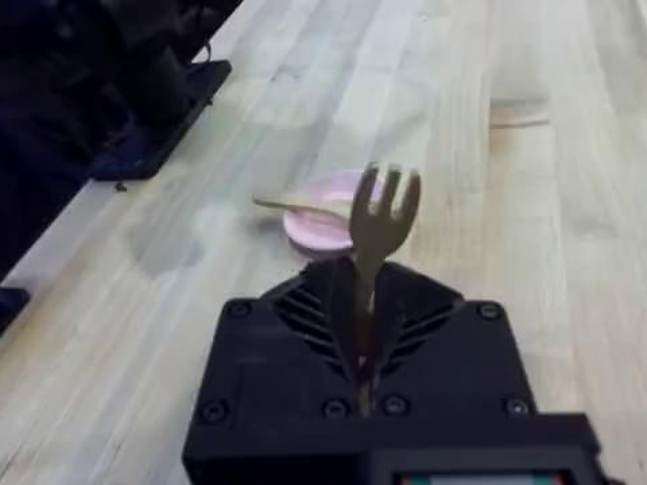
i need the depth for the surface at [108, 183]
Approximately 46 centimeters.
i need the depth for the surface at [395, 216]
Approximately 19 centimeters.
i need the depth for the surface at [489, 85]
Approximately 42 centimeters.
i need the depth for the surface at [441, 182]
Approximately 35 centimeters.
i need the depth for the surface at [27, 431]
Approximately 29 centimeters.
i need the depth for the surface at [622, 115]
Approximately 35 centimeters.
